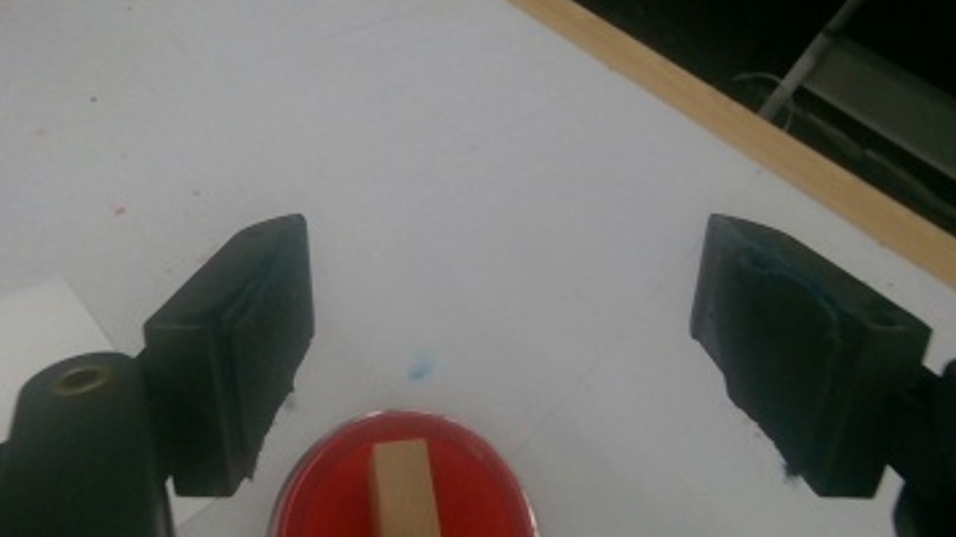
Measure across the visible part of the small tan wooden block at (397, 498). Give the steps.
Actual size ≈ 1.6 cm
Edges: (373, 501), (434, 496)
Size in the image = sqrt((434 - 373)^2 + (501 - 496)^2) = 61 px
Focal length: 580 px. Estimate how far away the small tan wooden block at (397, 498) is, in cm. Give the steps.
Depth = focal length * actual size / size in the image = 580 * 1.6 / 61 = 15.2 cm
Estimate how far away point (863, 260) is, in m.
0.329
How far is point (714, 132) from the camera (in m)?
0.388
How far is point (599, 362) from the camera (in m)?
0.241
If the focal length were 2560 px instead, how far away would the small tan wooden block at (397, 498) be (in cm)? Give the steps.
Depth = focal length * actual size / size in the image = 2560 * 1.6 / 61 = 67.1 cm
